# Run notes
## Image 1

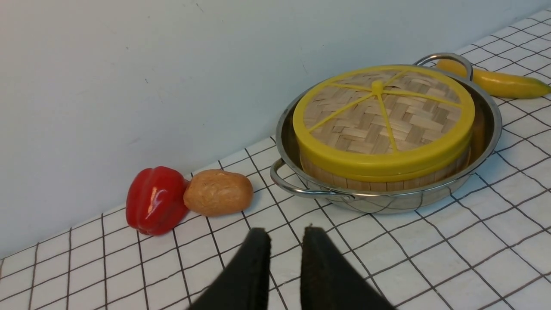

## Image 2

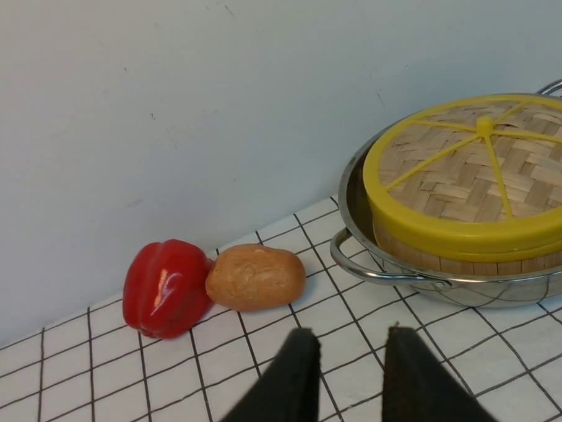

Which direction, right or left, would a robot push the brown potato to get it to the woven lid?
right
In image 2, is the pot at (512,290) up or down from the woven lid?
down
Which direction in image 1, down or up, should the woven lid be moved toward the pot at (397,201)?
down
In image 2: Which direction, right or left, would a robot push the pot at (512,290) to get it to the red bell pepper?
left
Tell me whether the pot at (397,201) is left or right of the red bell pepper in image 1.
right
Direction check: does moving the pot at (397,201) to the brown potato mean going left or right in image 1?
left
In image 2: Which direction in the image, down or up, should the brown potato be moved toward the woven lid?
up
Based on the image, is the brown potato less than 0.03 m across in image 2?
no
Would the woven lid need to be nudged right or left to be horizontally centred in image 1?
left
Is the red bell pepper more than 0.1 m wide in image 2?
no
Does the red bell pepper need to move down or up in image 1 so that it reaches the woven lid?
up
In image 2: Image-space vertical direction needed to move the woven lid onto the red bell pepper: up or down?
down
